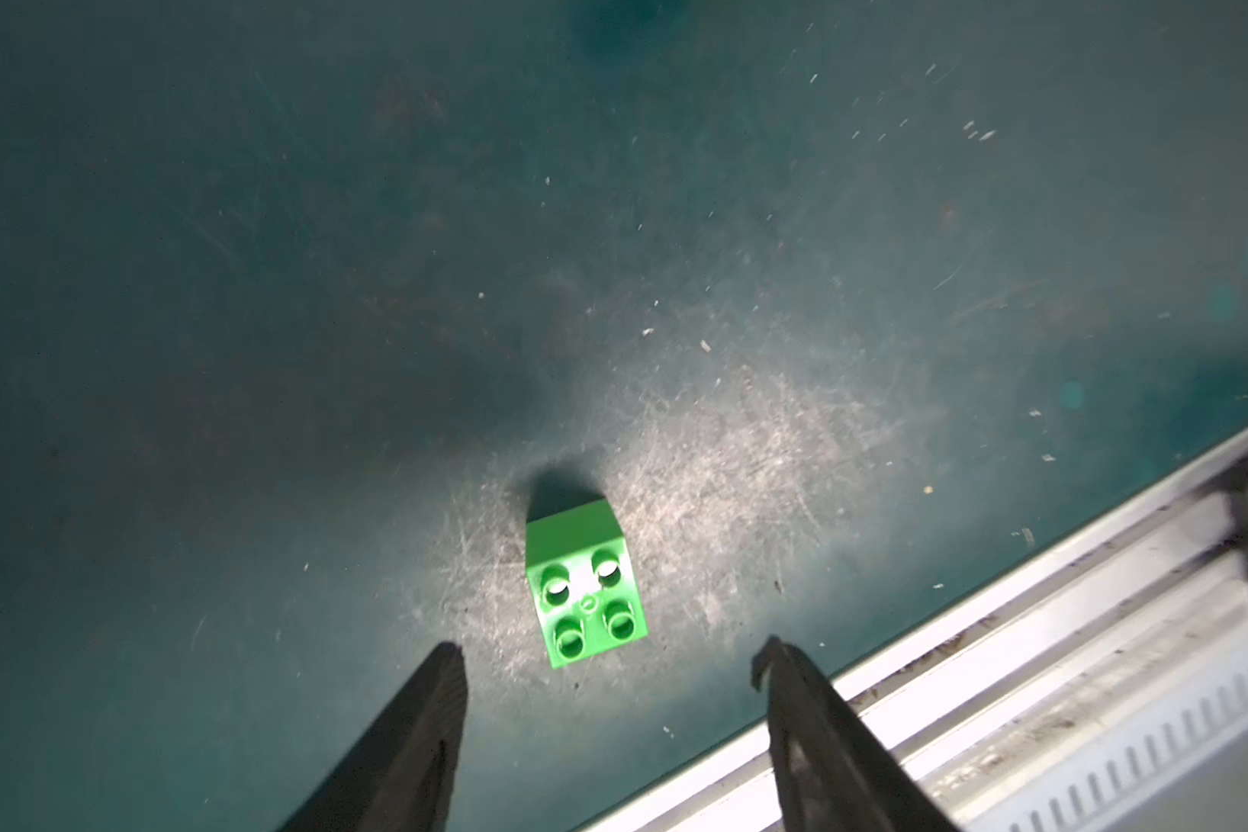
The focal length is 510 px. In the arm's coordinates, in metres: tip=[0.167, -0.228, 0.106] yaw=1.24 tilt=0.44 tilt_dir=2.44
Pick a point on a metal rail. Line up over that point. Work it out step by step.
Metal rail: pixel (1075, 658)
Spot straight below the gripper: (582, 560)
Error right in the image ~ 0.223 m
Error up in the image ~ -0.070 m
Image right, in the arm's axes = (cos(yaw), sin(yaw)) = (cos(1.24), sin(1.24)) = (0.325, 0.946)
Image up, in the arm's axes = (-sin(yaw), cos(yaw)) = (-0.946, 0.325)
Move = error right * image right + error up * image up = 0.223 * (0.325, 0.946) + (-0.070) * (-0.946, 0.325) = (0.139, 0.188) m
Target = tip + move = (0.167, -0.228) + (0.139, 0.188) = (0.306, -0.040) m
Distance to move = sqrt(0.139**2 + 0.188**2) = 0.234 m
Lined up before the move (within 0.02 m)? 0.234 >= 0.02, so no
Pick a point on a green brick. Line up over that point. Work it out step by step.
Green brick: pixel (583, 593)
Spot straight below the gripper: (582, 560)
Error right in the image ~ 0.000 m
Error up in the image ~ -0.009 m
Image right, in the arm's axes = (cos(yaw), sin(yaw)) = (cos(1.24), sin(1.24)) = (0.325, 0.946)
Image up, in the arm's axes = (-sin(yaw), cos(yaw)) = (-0.946, 0.325)
Move = error right * image right + error up * image up = 0.000 * (0.325, 0.946) + (-0.009) * (-0.946, 0.325) = (0.009, -0.003) m
Target = tip + move = (0.167, -0.228) + (0.009, -0.003) = (0.176, -0.231) m
Distance to move = sqrt(0.009**2 + (-0.003)**2) = 0.009 m
Lined up before the move (within 0.02 m)? 0.009 < 0.02, so yes
